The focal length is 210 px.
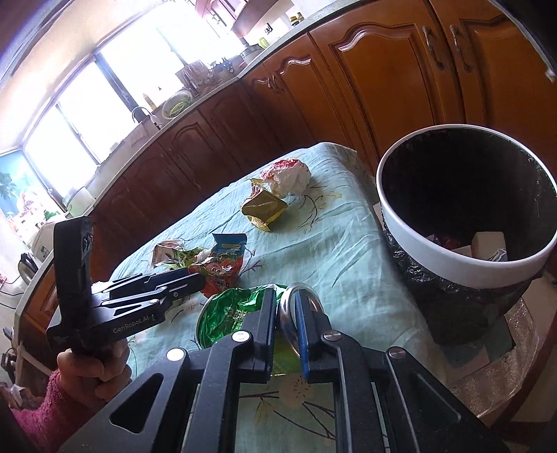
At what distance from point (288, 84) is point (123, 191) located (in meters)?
1.296

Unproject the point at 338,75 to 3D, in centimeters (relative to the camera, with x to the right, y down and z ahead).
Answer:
(19.2, -56.8, 57.0)

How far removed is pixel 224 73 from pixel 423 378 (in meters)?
2.052

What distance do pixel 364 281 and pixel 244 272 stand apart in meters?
0.133

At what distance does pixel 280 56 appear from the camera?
27.28 inches

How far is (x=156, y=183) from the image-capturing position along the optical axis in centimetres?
130.1

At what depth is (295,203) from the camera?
0.279 metres

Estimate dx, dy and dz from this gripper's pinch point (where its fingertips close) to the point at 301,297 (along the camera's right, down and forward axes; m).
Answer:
(0.009, -0.005, -0.018)

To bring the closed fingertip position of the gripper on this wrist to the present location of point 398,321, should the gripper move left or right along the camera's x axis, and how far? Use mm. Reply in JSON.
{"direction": "right", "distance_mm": 78}

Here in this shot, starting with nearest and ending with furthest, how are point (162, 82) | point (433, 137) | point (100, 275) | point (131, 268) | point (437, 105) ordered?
1. point (433, 137)
2. point (437, 105)
3. point (131, 268)
4. point (100, 275)
5. point (162, 82)

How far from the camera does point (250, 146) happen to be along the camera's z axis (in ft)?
4.812

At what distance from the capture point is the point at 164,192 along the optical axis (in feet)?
4.454

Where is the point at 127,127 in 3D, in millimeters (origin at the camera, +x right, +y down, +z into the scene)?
(-1509, -1085, 1463)

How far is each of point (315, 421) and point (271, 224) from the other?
0.223 meters

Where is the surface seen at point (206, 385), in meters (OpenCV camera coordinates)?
(-0.023, 0.044, 0.051)

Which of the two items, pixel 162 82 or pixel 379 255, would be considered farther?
pixel 162 82

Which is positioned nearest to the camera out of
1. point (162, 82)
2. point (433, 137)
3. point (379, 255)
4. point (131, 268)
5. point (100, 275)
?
point (379, 255)

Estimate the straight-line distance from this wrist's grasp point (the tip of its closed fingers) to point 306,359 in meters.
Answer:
0.058

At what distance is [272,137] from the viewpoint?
4.893 feet

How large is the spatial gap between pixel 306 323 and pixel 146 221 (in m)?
1.666

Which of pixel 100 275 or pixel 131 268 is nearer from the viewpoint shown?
pixel 131 268

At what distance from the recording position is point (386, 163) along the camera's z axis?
0.624 ft

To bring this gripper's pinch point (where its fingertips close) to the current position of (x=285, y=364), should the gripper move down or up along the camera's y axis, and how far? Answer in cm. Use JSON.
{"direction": "down", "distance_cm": 3.6}

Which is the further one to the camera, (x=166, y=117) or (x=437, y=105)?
(x=166, y=117)

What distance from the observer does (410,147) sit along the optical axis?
0.657 feet

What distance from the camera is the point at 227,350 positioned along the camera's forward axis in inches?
2.69

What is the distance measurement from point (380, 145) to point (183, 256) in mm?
756
